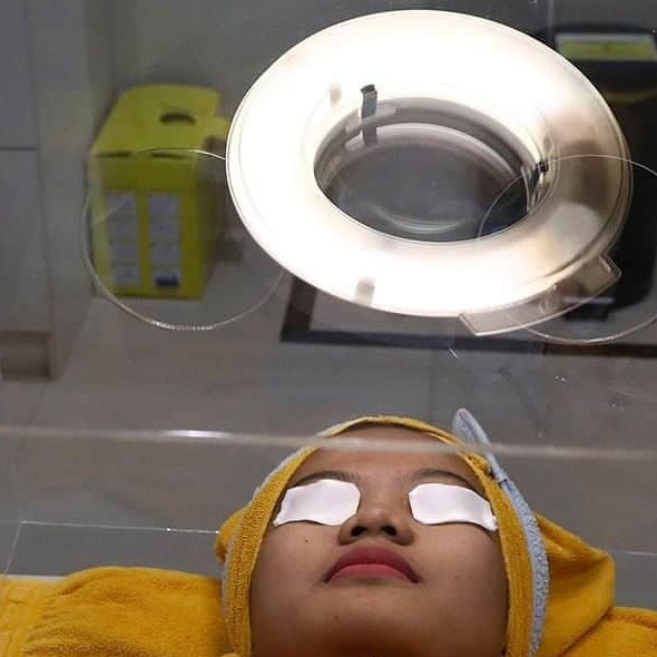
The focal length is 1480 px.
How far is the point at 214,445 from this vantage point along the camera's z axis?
35.0 inches

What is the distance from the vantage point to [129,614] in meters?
1.24

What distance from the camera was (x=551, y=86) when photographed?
4.21 feet

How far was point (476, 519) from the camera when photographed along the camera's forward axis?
3.49 feet

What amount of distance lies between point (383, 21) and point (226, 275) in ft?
0.93

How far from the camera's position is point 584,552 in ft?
3.98

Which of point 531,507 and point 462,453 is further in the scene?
point 531,507

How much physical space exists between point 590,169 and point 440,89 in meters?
0.15

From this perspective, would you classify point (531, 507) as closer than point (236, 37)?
Yes

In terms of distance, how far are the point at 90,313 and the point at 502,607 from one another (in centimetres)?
42

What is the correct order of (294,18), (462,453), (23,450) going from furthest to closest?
(294,18), (23,450), (462,453)

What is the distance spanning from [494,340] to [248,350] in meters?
0.19

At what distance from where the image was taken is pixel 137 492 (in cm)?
113

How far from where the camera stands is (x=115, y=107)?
52.8 inches

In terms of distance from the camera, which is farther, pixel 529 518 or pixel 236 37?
pixel 236 37

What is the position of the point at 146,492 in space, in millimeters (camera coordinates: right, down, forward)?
(-139, 126, 1133)

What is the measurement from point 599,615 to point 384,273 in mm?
335

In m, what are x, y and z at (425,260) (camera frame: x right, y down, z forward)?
(0.08, -0.05, 1.18)

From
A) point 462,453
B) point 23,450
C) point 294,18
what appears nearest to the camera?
point 462,453

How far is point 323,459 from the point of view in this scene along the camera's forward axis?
3.56 ft

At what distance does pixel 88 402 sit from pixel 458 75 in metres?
0.43

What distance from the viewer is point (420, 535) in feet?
3.41

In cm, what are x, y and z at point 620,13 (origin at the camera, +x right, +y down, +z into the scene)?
(26, -28, 133)
